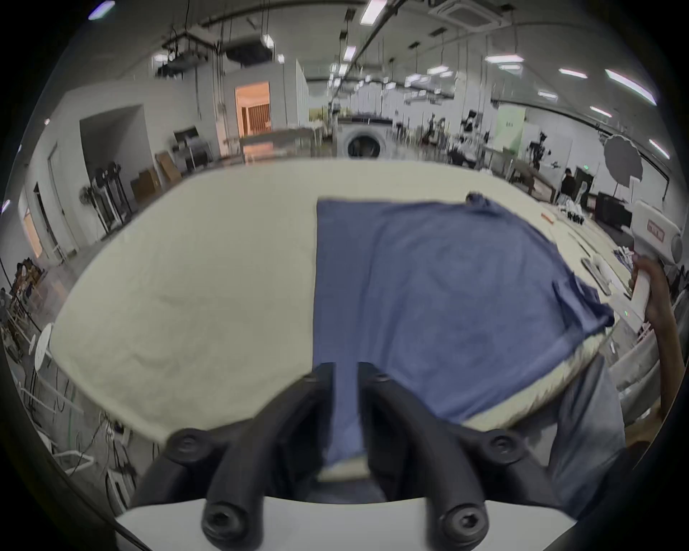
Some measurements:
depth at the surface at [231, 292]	265 millimeters
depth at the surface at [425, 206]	480 millimeters
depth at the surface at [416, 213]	451 millimeters
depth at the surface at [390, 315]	247 millimeters
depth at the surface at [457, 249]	359 millimeters
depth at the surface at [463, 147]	3807 millimeters
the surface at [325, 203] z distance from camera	471 millimeters
